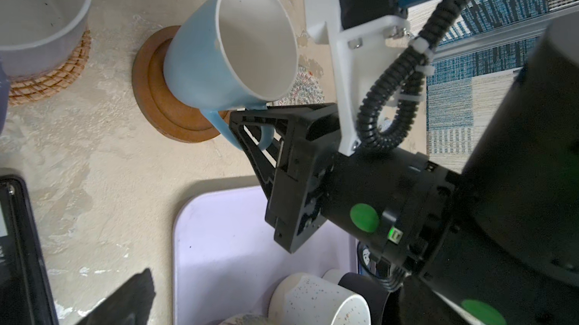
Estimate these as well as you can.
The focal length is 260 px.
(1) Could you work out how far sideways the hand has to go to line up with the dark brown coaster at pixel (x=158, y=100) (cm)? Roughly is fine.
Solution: left by 11 centimetres
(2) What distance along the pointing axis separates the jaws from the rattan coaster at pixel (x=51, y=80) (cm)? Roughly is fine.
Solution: 13 centimetres
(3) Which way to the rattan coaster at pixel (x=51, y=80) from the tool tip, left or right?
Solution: left
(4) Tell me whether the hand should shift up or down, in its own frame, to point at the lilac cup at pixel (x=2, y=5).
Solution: up
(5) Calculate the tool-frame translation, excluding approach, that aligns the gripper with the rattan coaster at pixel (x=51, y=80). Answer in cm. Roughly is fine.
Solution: left by 17 centimetres / up by 4 centimetres
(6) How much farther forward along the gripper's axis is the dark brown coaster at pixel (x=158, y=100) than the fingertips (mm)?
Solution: 168 millimetres
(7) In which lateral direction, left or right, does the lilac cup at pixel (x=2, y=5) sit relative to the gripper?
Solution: left
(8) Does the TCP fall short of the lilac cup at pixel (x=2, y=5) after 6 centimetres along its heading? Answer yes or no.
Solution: yes
